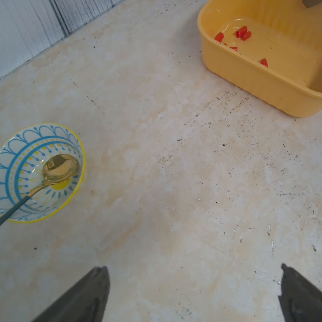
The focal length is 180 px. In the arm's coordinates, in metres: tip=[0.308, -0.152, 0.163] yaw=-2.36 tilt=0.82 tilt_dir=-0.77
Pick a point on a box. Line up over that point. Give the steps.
Box: at (286, 92)
Where the gripper would land: (189, 251)
Error right in the picture ~ 0.144 m
Error up in the picture ~ 0.205 m
Picture right, in the arm's axes = (cos(yaw), sin(yaw)) = (cos(-2.36), sin(-2.36)) = (-0.710, -0.704)
Picture up, in the arm's axes = (-sin(yaw), cos(yaw)) = (0.704, -0.710)
Move = error right * picture right + error up * picture up = 0.144 * (-0.710, -0.704) + 0.205 * (0.704, -0.710) = (0.042, -0.247) m
Target = tip + move = (0.308, -0.152) + (0.042, -0.247) = (0.350, -0.399) m
Distance to move = sqrt(0.042**2 + (-0.247)**2) = 0.251 m
Already lined up (within 0.02 m)? 0.251 >= 0.02, so no
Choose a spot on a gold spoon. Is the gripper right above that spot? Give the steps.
Gold spoon: at (59, 167)
Where the gripper would land: (189, 251)
Error right in the picture ~ -0.180 m
Error up in the picture ~ 0.103 m
Picture right, in the arm's axes = (cos(yaw), sin(yaw)) = (cos(-2.36), sin(-2.36)) = (-0.710, -0.704)
Picture up, in the arm's axes = (-sin(yaw), cos(yaw)) = (0.704, -0.710)
Move = error right * picture right + error up * picture up = -0.180 * (-0.710, -0.704) + 0.103 * (0.704, -0.710) = (0.200, 0.054) m
Target = tip + move = (0.308, -0.152) + (0.200, 0.054) = (0.508, -0.098) m
Distance to move = sqrt(0.200**2 + 0.054**2) = 0.207 m
Lined up (within 0.02 m)? 0.207 >= 0.02, so no
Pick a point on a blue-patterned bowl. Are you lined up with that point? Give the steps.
Blue-patterned bowl: at (34, 173)
Where the gripper would land: (189, 251)
Error right in the picture ~ -0.222 m
Error up in the picture ~ 0.098 m
Picture right, in the arm's axes = (cos(yaw), sin(yaw)) = (cos(-2.36), sin(-2.36)) = (-0.710, -0.704)
Picture up, in the arm's axes = (-sin(yaw), cos(yaw)) = (0.704, -0.710)
Move = error right * picture right + error up * picture up = -0.222 * (-0.710, -0.704) + 0.098 * (0.704, -0.710) = (0.227, 0.087) m
Target = tip + move = (0.308, -0.152) + (0.227, 0.087) = (0.535, -0.065) m
Distance to move = sqrt(0.227**2 + 0.087**2) = 0.243 m
Lined up (within 0.02 m)? 0.243 >= 0.02, so no
